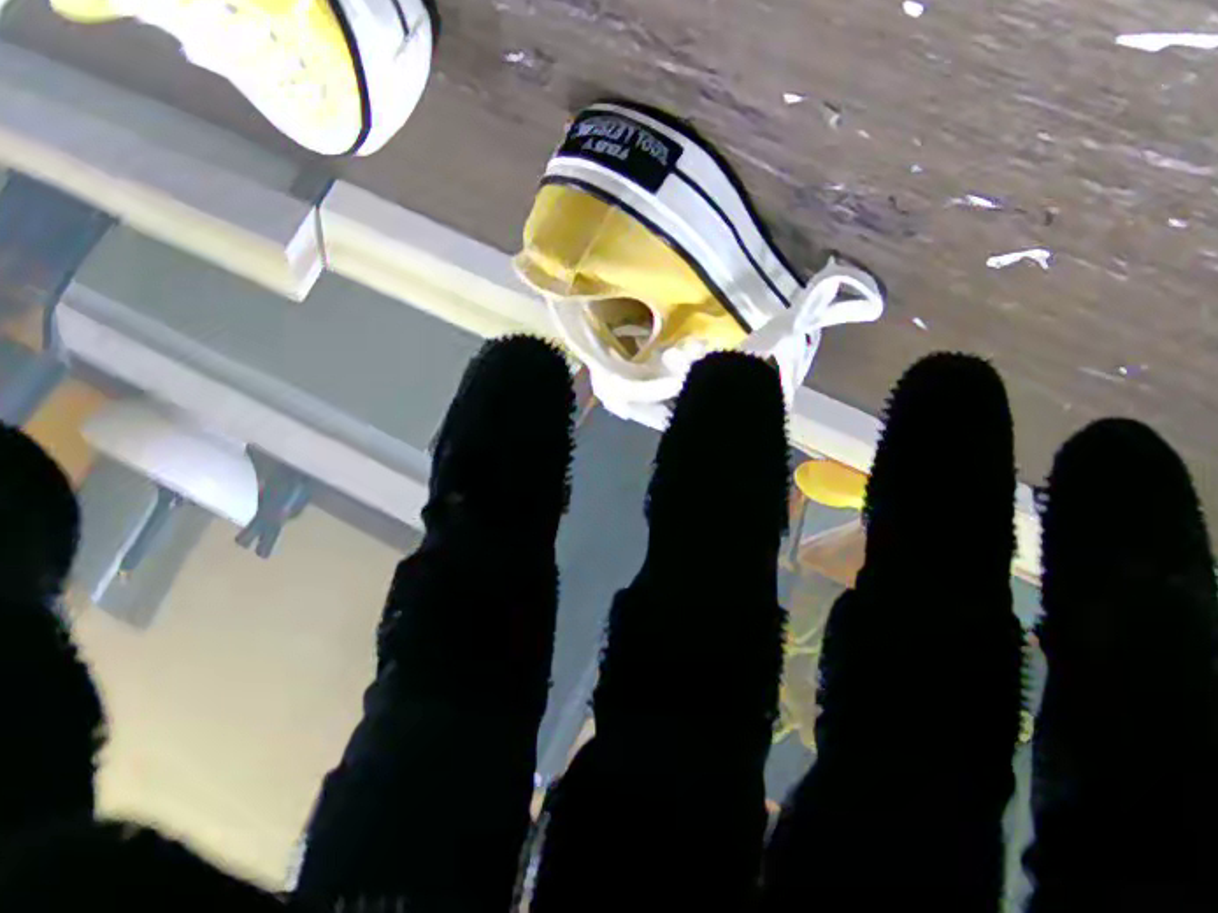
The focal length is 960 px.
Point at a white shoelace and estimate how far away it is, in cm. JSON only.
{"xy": [634, 383], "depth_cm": 36.7}
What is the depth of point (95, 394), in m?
0.664
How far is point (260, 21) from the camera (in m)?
0.259
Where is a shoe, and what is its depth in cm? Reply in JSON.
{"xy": [650, 260], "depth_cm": 32.9}
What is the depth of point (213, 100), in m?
0.664
